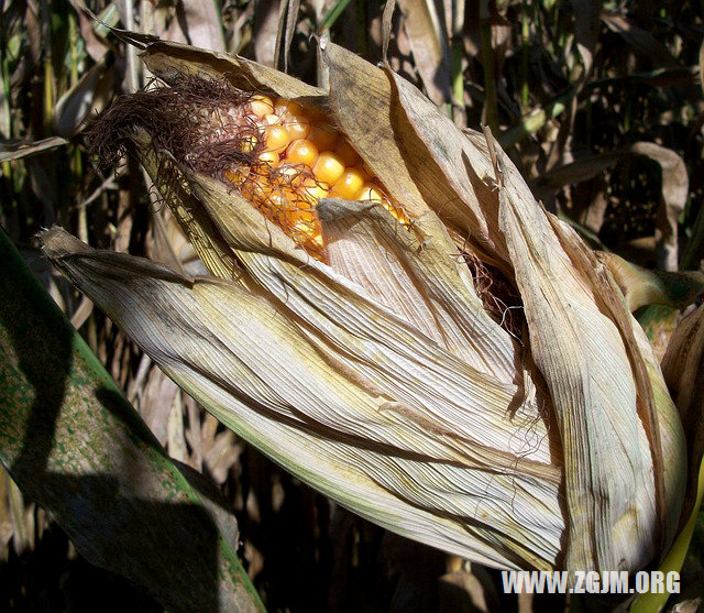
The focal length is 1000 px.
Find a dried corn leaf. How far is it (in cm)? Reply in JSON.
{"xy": [326, 411], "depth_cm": 32.3}
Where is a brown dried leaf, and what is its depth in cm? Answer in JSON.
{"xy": [221, 68], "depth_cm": 33.3}
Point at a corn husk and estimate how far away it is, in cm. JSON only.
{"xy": [411, 340], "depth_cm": 31.5}
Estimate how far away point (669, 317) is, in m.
0.371
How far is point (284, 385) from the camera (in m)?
0.322
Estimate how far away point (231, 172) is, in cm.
31.7
